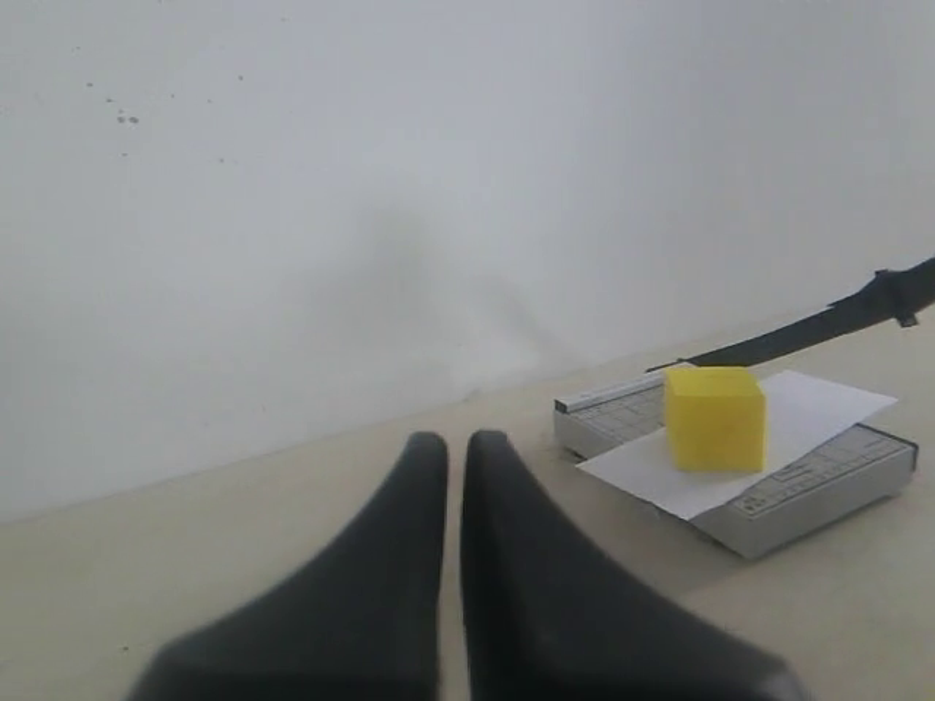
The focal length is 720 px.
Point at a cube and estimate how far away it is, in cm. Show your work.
Location: (715, 418)
Edge pixels: (715, 367), (715, 472)
Size in the image = 472 - 367 = 105 px
Physical size ≈ 8.1 cm
Depth = focal length × physical size / size in the image = 720 × 8.1 / 105 = 55.5 cm
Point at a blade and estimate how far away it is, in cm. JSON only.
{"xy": [817, 326], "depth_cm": 60.9}
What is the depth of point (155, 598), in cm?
50.8
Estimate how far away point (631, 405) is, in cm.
65.2
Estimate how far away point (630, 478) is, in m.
0.526
